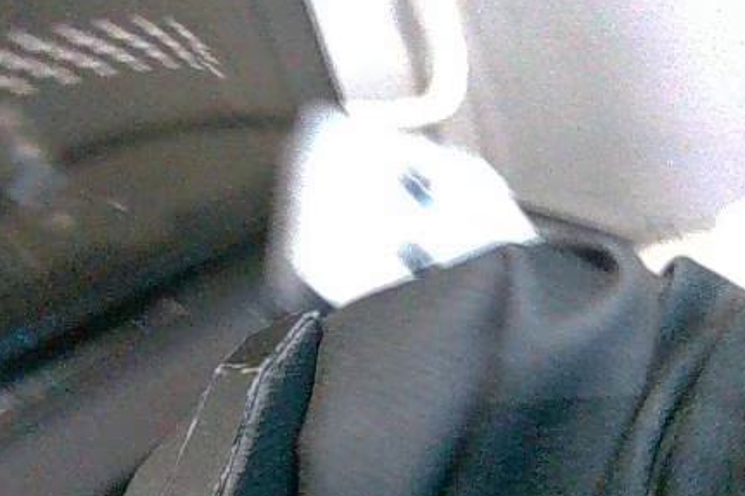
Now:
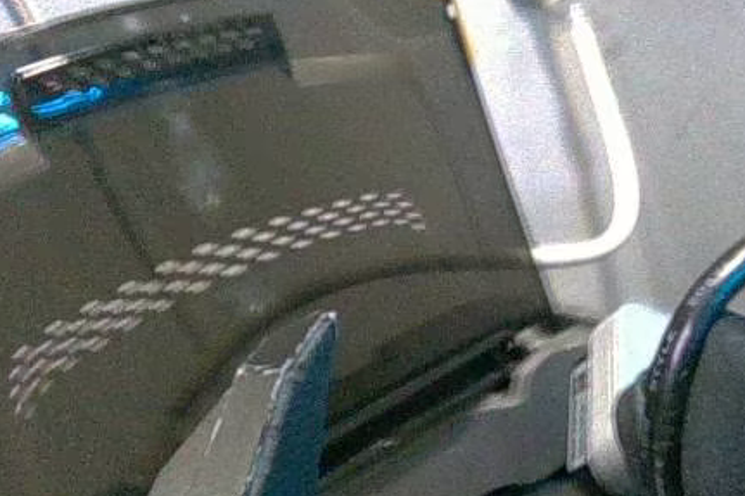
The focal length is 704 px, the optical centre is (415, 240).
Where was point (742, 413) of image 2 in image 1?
on the gripper
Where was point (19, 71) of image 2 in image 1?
out of view
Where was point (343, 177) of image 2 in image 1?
[118, 3]
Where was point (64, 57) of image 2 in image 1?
out of view
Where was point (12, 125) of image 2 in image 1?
out of view
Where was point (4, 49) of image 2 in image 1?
out of view
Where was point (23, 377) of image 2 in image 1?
out of view
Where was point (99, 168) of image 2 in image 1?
out of view
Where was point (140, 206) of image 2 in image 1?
out of view
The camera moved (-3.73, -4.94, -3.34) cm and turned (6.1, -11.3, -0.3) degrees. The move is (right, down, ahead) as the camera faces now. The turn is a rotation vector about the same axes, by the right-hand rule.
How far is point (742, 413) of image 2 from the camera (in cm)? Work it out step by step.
Same point in image 1: it moves with the camera, so can't triangulate
Depth ≈ 8.2 cm
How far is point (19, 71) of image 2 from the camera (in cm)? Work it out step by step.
Same point in image 1: out of view, so can't triangulate
Depth ≈ 36.8 cm
